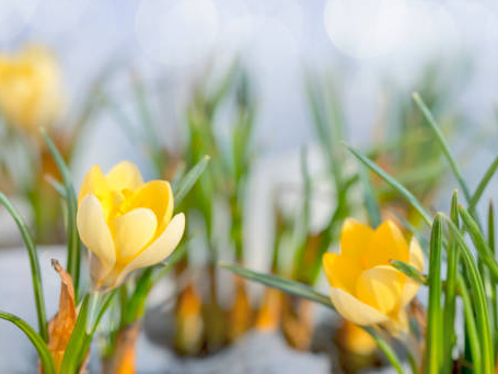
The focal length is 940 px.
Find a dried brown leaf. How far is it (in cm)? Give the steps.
Position in the image: (62, 317)
Opposite edges: (58, 369), (60, 264)
Size in pixels = sqrt((60 - 58)^2 + (369 - 264)^2) = 105 px
Physical size: about 3.3 cm
Distance = focal length * physical size / size in pixels = 940 * 3.3 / 105 = 29.5 cm
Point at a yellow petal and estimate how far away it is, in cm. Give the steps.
Position in the image: (95, 235)
Opposite edges: (87, 195), (105, 274)
Size in pixels = sqrt((105 - 87)^2 + (274 - 195)^2) = 81 px
Physical size: about 2.4 cm
Distance = focal length * physical size / size in pixels = 940 * 2.4 / 81 = 27.9 cm
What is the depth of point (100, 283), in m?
0.292
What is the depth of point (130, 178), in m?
0.311
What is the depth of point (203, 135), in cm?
42.7
